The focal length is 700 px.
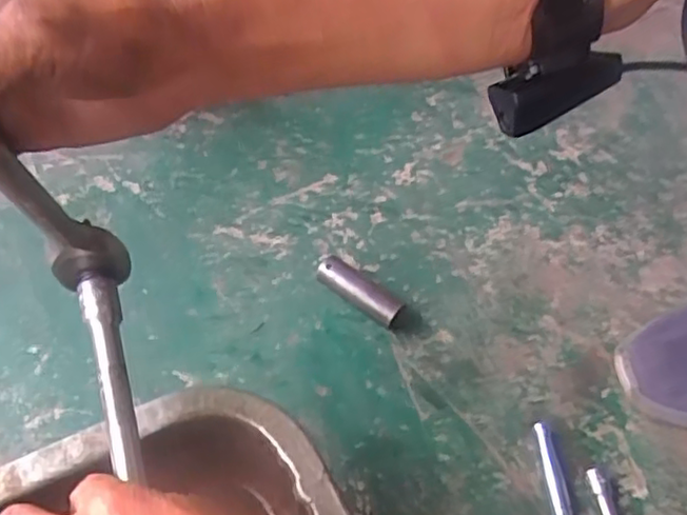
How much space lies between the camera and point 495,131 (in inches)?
29.43

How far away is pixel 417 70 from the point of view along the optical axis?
1.140ft

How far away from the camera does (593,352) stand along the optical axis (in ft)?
1.930

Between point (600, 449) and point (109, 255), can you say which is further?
point (600, 449)

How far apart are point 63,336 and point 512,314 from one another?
14.87 inches

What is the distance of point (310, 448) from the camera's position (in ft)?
1.354

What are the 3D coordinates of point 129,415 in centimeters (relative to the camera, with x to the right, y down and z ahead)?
(-11.6, 8.5, 37.4)

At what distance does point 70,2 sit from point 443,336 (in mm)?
420

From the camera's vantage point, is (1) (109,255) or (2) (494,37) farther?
(1) (109,255)

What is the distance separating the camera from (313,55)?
1.049ft

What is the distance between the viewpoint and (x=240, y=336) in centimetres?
58.6

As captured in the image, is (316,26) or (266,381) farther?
(266,381)

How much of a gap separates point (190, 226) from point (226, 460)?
9.58 inches

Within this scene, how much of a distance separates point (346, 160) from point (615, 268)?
282 mm

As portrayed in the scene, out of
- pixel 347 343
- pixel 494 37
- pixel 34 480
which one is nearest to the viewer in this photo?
pixel 494 37

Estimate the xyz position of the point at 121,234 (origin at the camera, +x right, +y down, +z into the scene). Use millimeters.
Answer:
(-202, -21, 640)

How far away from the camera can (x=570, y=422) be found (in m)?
0.547

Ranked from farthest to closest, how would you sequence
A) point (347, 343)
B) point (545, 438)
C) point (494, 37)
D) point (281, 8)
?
point (347, 343) > point (545, 438) > point (494, 37) > point (281, 8)

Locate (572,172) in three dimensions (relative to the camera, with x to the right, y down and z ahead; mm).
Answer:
(236, -87, 716)

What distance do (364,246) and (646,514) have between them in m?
0.321

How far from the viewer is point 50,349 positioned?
0.562 metres

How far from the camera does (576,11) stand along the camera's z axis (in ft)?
1.138

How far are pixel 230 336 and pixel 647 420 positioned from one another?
347 mm
